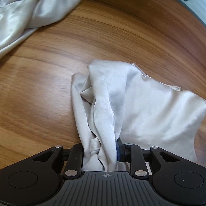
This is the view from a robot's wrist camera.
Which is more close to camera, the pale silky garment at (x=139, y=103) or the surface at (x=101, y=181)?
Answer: The surface at (x=101, y=181)
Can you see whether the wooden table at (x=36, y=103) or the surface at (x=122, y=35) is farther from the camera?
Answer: The surface at (x=122, y=35)
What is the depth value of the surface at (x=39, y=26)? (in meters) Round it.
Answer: 0.17 meters
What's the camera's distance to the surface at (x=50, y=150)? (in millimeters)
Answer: 82 millimeters
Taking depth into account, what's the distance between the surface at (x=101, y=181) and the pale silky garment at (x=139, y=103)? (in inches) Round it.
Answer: 5 inches
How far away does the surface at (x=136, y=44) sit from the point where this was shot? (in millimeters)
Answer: 238 millimeters
